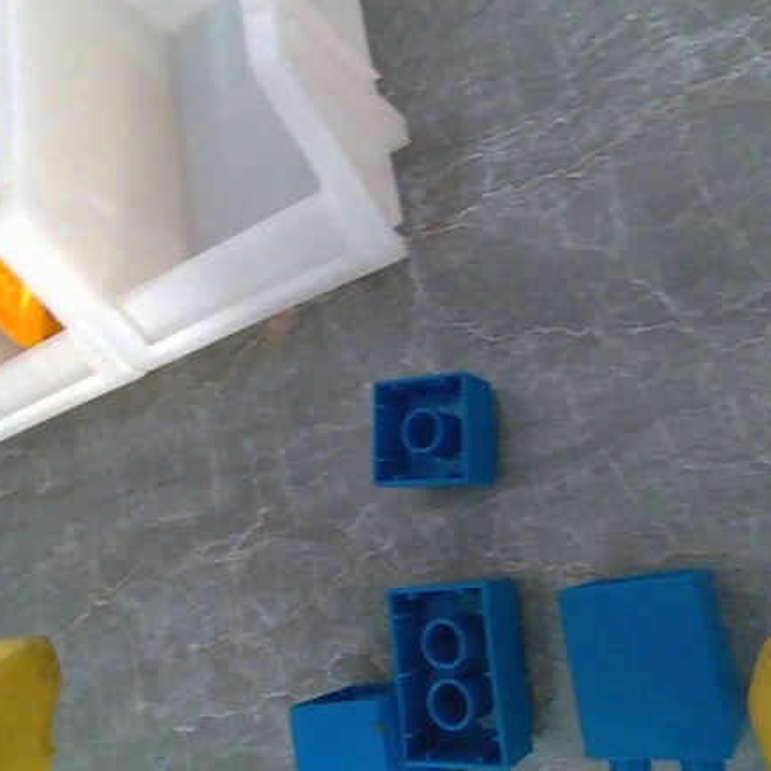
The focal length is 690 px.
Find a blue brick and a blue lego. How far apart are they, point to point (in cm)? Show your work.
Blue brick: at (435, 419), depth ≈ 20.7 cm
Blue lego: at (657, 687), depth ≈ 15.1 cm
Offset across the image ≈ 7.5 cm
Depth offset = 20.7 − 15.1 = 5.6 cm
Straight-line distance = √(offset across the image² + depth offset²) = √(7.5² + 5.6²) = 9.4 cm
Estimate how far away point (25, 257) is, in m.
0.23
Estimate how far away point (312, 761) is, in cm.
19.5
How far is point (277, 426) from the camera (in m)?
0.26
